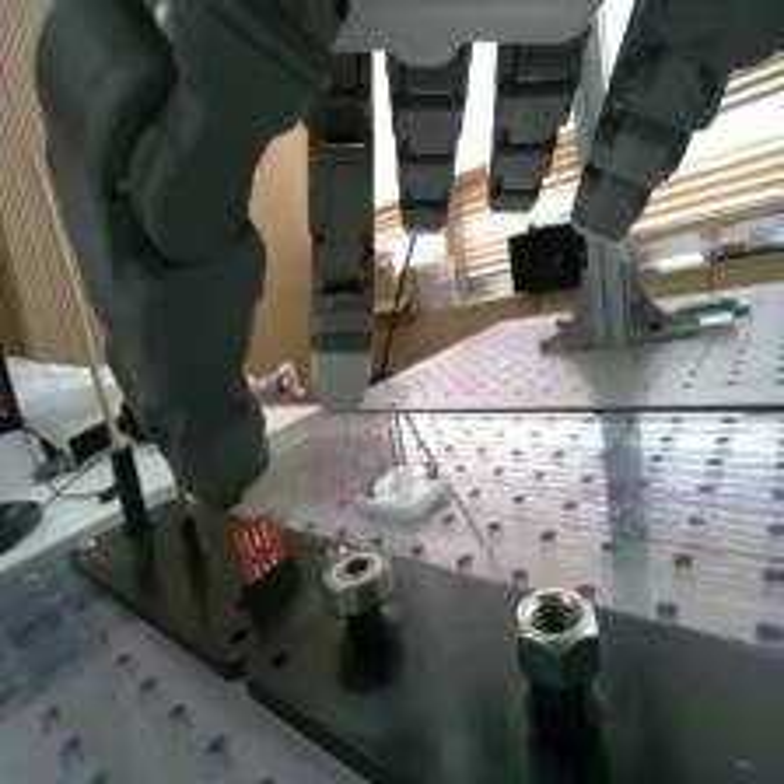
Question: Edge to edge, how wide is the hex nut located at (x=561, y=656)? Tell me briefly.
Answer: Best guess: 1.7 centimetres.

